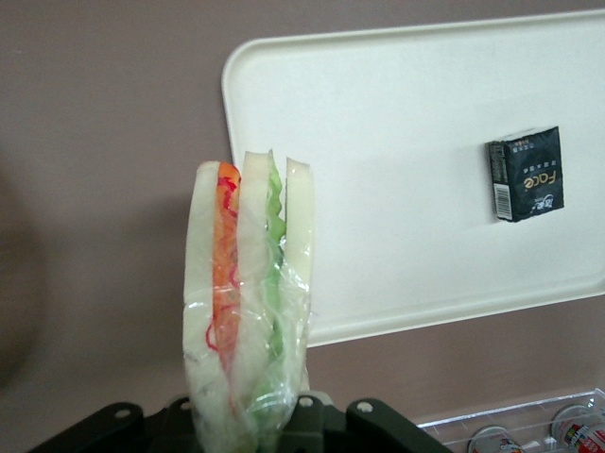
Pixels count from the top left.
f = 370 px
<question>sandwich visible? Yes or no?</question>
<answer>yes</answer>
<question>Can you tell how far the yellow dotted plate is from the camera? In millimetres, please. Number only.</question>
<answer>yellow dotted plate not visible</answer>
